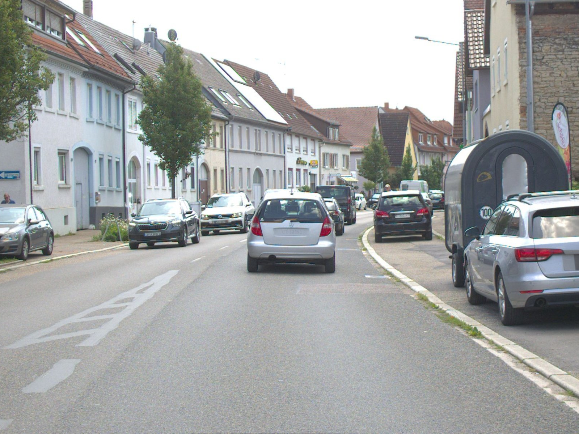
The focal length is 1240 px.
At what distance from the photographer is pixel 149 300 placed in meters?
17.5

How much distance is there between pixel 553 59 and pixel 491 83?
1420 centimetres

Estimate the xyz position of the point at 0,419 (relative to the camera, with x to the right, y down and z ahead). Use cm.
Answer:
(-196, 136, 839)

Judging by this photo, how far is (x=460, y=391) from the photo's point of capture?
957 cm

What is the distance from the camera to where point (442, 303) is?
17.0 meters

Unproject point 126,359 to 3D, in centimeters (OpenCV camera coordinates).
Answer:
(-149, 130, 1130)

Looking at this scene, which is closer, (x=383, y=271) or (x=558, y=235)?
(x=558, y=235)

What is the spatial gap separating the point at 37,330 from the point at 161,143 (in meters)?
51.4

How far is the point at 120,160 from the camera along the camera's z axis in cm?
5509

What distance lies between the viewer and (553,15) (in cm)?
3715

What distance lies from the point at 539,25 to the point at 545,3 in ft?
16.3

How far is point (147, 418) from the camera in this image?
8356mm

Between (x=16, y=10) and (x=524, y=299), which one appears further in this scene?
(x=16, y=10)

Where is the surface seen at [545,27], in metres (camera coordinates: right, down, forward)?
(7.64, -5.64, 37.17)

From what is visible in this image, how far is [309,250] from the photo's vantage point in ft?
77.7

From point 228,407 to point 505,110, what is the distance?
3683 cm

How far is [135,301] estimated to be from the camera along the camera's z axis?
1755 cm

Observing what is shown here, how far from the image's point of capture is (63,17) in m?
48.1

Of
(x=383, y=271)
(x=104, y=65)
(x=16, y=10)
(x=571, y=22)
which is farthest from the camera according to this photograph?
(x=104, y=65)

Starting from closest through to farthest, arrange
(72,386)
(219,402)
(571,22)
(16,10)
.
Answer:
1. (219,402)
2. (72,386)
3. (16,10)
4. (571,22)

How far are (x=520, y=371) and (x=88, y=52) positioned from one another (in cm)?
4083

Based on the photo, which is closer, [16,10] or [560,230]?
[560,230]

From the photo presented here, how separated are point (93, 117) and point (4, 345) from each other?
38818 mm
